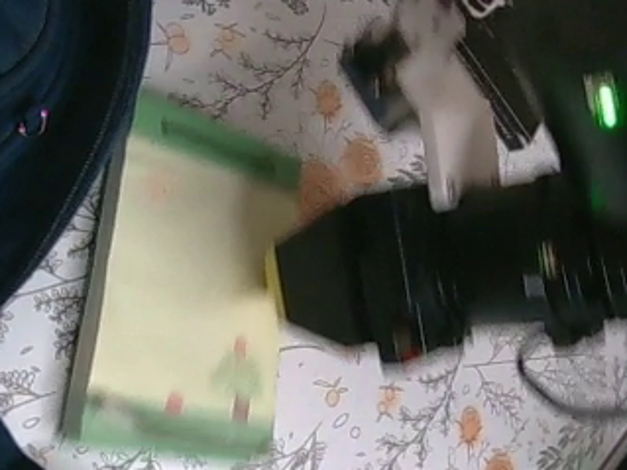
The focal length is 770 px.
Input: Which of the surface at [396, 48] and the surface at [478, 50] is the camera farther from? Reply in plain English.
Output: That's the surface at [478, 50].
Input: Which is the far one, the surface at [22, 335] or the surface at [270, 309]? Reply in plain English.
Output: The more distant is the surface at [270, 309].
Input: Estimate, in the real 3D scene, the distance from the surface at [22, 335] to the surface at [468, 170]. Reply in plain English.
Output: Roughly 182 mm.
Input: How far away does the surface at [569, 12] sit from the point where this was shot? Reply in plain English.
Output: The surface at [569, 12] sits about 203 mm away.
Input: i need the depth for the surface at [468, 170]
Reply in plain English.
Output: The depth is 297 mm.
